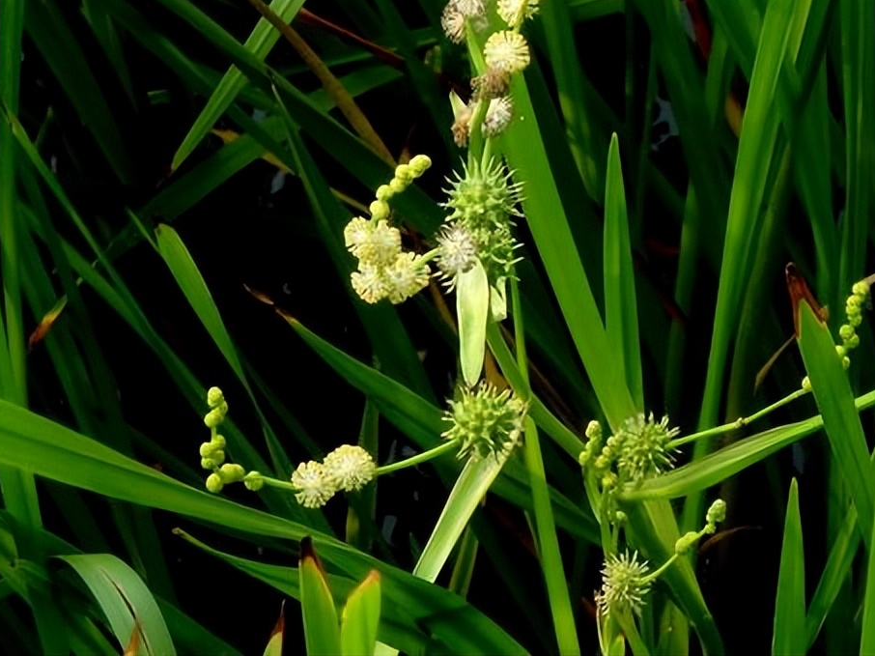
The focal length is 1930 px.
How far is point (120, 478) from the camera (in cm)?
41.7
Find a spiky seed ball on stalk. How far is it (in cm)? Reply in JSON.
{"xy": [486, 212], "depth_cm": 41.6}
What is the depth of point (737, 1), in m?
0.52
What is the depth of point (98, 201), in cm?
58.3
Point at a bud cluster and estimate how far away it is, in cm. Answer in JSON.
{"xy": [304, 476], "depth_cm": 42.3}
